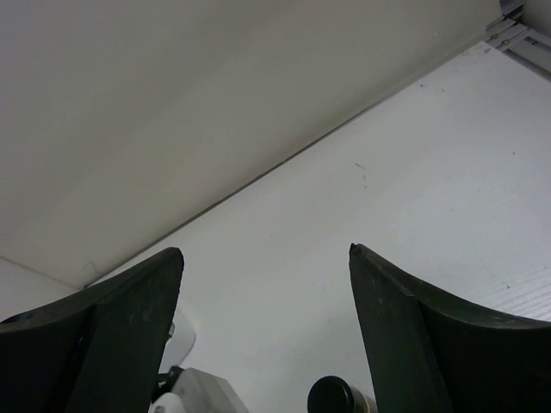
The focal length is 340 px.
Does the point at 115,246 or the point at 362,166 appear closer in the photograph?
the point at 362,166

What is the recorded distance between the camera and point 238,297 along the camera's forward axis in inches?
21.14

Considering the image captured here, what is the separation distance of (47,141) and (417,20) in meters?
0.676

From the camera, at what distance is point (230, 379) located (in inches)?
17.96

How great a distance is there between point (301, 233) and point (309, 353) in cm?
18.4

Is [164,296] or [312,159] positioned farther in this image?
[312,159]

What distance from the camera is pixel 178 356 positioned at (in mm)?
520

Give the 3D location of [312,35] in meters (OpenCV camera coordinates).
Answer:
(0.057, -0.277, 0.539)

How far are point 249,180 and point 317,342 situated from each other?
1.320ft

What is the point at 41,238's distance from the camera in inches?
31.17

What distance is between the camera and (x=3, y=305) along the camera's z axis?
2.565ft

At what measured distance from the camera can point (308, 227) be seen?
0.532m

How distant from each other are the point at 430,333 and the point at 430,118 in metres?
0.509

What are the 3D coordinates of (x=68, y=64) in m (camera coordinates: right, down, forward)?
(-0.331, -0.229, 0.533)

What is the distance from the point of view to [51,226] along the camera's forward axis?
0.769m

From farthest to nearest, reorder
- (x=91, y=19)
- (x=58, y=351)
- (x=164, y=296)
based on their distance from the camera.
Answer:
(x=91, y=19) > (x=164, y=296) > (x=58, y=351)

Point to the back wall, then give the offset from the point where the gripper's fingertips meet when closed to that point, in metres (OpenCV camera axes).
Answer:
(173, 103), offset (-0.177, -0.204, 0.446)

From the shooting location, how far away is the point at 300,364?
1.339ft
